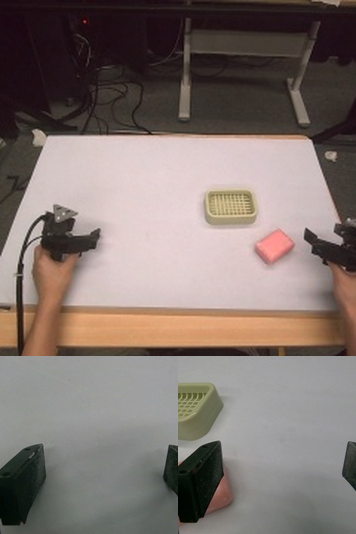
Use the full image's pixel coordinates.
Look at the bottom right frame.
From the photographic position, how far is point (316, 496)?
0.474ft

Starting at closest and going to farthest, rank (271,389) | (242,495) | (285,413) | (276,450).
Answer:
(242,495), (276,450), (285,413), (271,389)

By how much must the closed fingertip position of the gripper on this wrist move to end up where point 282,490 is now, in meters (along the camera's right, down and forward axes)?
(0.004, 0.037, 0.040)

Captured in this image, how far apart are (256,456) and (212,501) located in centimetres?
6.7

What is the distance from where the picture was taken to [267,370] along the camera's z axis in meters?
0.301

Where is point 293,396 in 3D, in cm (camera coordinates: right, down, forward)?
(4.0, -7.2, 23.9)

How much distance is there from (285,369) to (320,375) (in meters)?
0.064

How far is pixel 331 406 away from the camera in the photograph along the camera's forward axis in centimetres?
21.4

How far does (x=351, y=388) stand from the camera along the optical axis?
23.1 centimetres

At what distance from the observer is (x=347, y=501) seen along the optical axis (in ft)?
0.453

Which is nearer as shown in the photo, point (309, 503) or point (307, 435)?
point (309, 503)

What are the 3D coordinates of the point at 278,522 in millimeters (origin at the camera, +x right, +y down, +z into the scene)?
(10, 65, 136)

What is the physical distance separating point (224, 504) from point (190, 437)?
0.358ft

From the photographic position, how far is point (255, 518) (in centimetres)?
14.0

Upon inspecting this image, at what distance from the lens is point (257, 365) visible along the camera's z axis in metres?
0.320

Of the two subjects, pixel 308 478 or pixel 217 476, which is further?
pixel 308 478

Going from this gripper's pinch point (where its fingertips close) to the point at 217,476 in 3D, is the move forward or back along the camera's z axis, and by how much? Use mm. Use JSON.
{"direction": "back", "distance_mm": 22}

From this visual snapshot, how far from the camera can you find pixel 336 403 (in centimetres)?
21.6

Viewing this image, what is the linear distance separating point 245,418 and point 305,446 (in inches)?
3.64

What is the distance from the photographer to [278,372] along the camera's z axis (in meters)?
0.290

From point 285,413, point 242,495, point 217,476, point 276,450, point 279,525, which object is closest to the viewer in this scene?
point 217,476

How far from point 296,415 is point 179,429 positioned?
0.150 m

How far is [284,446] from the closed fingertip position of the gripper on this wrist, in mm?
72

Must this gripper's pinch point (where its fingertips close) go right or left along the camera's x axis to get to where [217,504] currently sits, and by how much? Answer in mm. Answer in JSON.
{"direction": "left", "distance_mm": 53}

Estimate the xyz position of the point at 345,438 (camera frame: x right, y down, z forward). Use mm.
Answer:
(89, -8, 180)

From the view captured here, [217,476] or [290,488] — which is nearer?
[217,476]

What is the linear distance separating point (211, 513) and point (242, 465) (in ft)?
0.181
